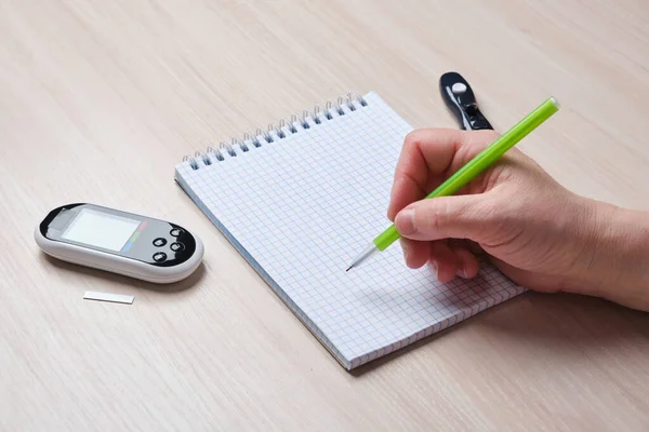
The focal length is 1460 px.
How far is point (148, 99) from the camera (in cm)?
97.8
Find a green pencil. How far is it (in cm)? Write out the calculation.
Pixel: (469, 171)
Opposite edges: (346, 270), (556, 102)
Apparent size = sqrt((556 - 346)^2 + (270 - 102)^2) = 269 px
Actual size: about 15.5 cm
Distance = focal length * actual size / apparent size = 1460 * 15.5 / 269 = 84.1 cm
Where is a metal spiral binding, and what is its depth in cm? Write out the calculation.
Pixel: (278, 132)
Opposite edges: (189, 164), (365, 99)
Apparent size = sqrt((365 - 189)^2 + (164 - 99)^2) = 188 px
Actual size: about 12.1 cm
Distance = focal length * actual size / apparent size = 1460 * 12.1 / 188 = 94.0 cm
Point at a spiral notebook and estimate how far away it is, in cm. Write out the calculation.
Pixel: (328, 225)
Opposite edges: (243, 137), (435, 332)
Apparent size = sqrt((435 - 243)^2 + (332 - 137)^2) = 274 px
Actual size: about 16.6 cm
Distance = focal length * actual size / apparent size = 1460 * 16.6 / 274 = 88.5 cm
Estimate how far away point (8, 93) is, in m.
0.98
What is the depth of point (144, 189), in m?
0.91
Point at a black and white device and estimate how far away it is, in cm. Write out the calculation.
Pixel: (120, 242)
Opposite edges: (36, 227), (200, 259)
Apparent size = sqrt((200 - 36)^2 + (259 - 227)^2) = 167 px
Actual size: about 9.8 cm
Distance = focal length * actual size / apparent size = 1460 * 9.8 / 167 = 85.7 cm
